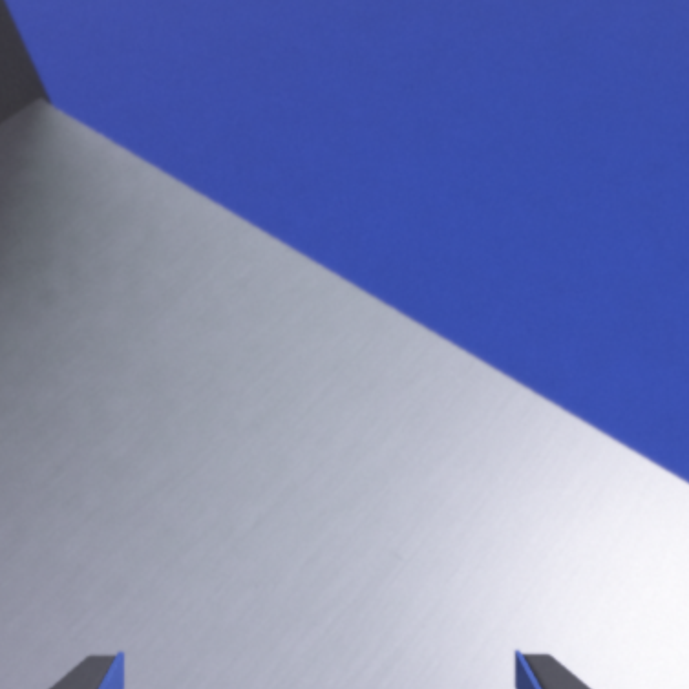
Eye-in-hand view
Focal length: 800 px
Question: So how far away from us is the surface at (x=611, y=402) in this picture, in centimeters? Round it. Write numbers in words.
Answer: One hundred forty-one centimetres

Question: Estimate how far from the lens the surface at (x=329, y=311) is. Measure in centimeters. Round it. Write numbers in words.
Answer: Sixty-five centimetres

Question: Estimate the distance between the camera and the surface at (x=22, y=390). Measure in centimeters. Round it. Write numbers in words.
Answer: Sixty-four centimetres

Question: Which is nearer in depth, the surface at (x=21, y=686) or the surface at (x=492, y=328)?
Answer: The surface at (x=21, y=686)

